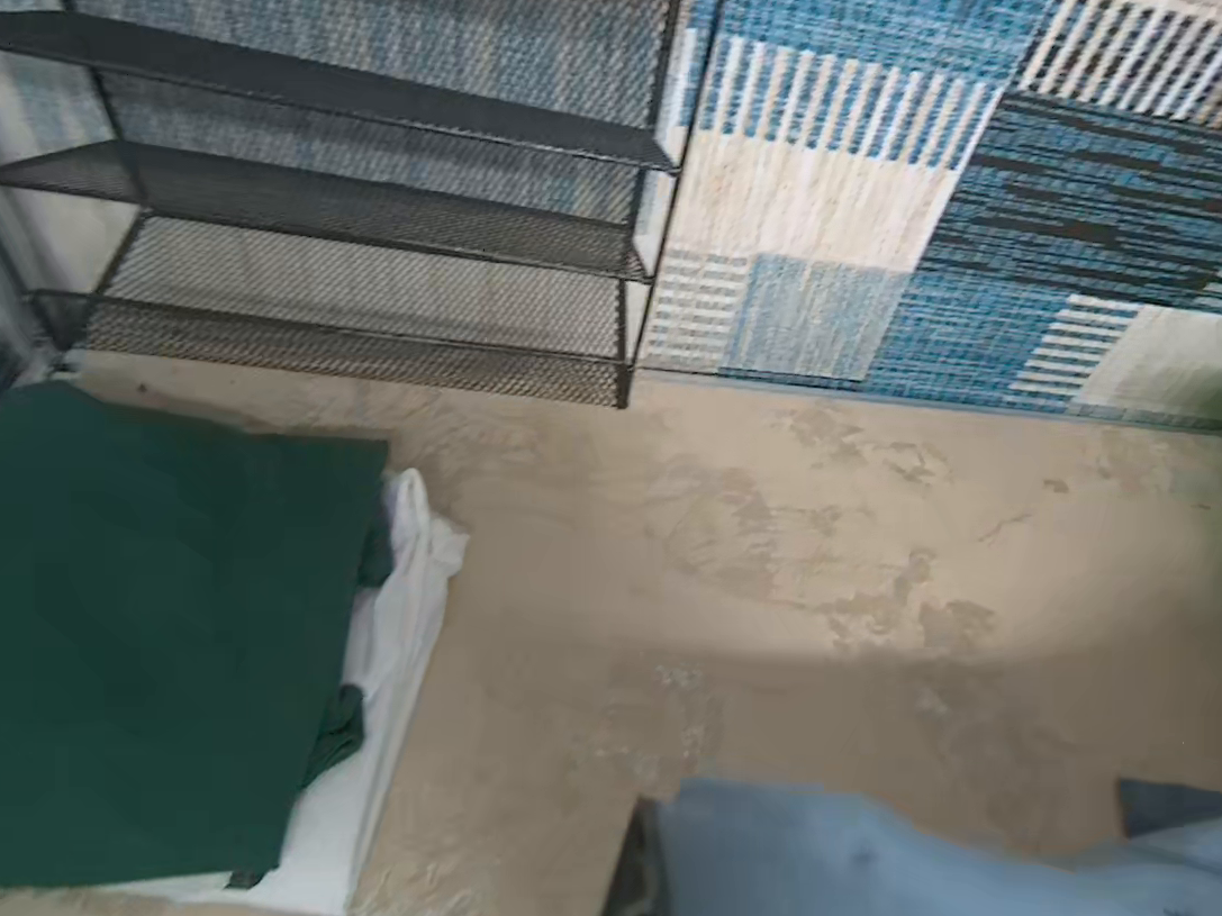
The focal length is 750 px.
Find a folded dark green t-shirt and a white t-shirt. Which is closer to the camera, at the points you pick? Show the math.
Folded dark green t-shirt: at (82, 637), depth ≈ 36.3 cm
White t-shirt: at (386, 682), depth ≈ 40.4 cm
Comparison: 36.3 < 40.4
Closer: folded dark green t-shirt
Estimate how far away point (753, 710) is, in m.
0.451
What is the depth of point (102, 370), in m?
0.519
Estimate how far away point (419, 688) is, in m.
0.423
